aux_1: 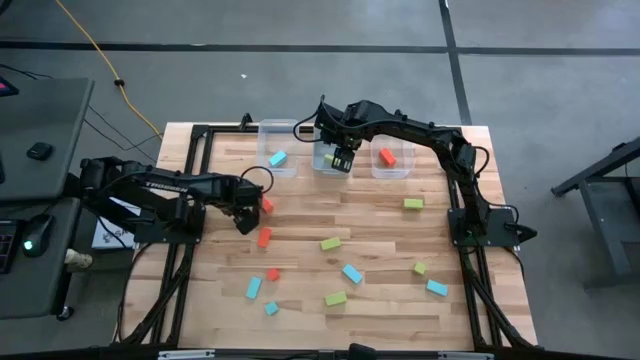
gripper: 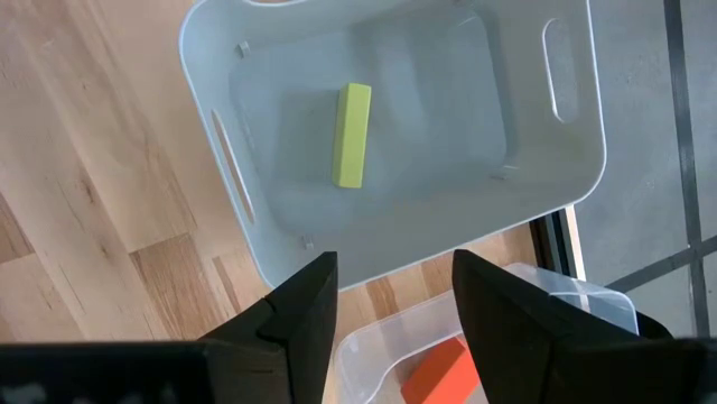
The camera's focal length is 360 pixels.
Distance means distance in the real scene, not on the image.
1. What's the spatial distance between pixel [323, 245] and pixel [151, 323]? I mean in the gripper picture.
125 millimeters
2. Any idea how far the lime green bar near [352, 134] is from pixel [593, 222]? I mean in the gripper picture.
1468 millimeters
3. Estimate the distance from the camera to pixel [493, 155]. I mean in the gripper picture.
272 millimeters
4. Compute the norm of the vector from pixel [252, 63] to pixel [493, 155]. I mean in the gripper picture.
180 millimeters
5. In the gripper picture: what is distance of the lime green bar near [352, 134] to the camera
219 millimeters
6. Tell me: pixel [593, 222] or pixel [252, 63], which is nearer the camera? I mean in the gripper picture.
Pixel [252, 63]
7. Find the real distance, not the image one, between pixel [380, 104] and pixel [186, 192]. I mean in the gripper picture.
139 millimeters
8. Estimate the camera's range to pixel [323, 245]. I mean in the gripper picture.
248 millimeters
